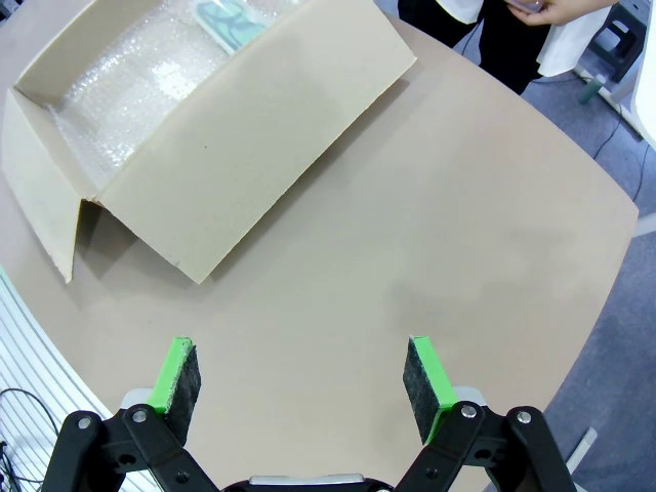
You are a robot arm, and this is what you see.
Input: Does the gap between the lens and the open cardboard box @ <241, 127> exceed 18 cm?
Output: yes
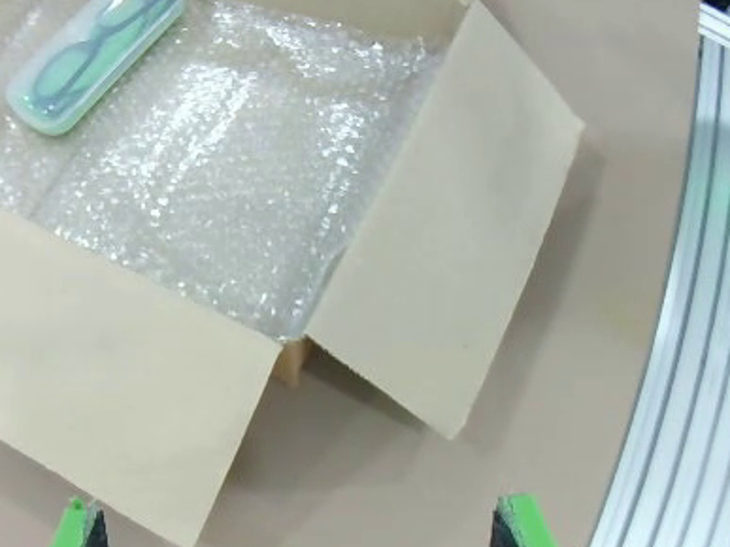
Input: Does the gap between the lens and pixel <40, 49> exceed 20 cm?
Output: yes
